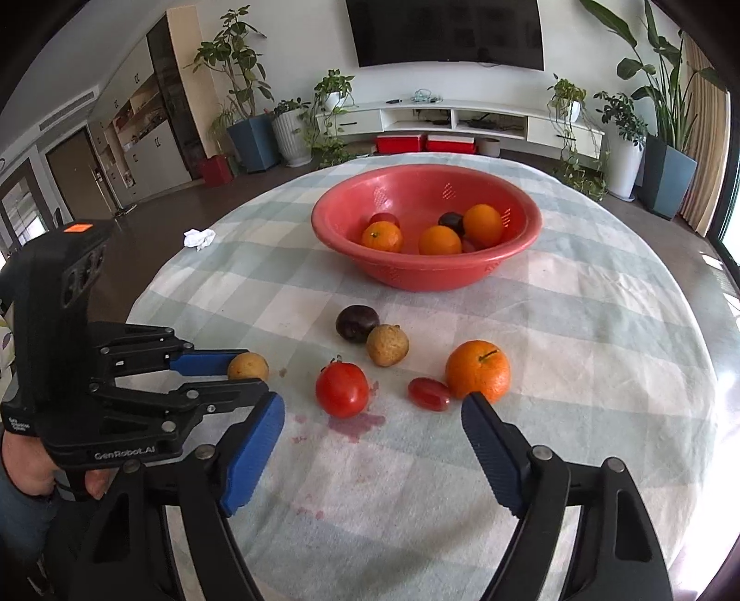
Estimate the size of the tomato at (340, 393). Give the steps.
Real size ≈ 3.3 cm
Opposite edges: (333, 417), (351, 363)
Apparent size = √((351 − 333)² + (417 − 363)²) = 57 px
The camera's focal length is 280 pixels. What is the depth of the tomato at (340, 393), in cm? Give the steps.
Distance = focal length × real size ÷ apparent size = 280 × 3.3 ÷ 57 = 16.2 cm
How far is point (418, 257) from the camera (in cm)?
16.3
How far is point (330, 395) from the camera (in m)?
0.153
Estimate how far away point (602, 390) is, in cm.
14.1
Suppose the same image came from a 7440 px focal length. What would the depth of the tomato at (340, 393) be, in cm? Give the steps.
Distance = focal length × real size ÷ apparent size = 7440 × 3.3 ÷ 57 = 430.7 cm
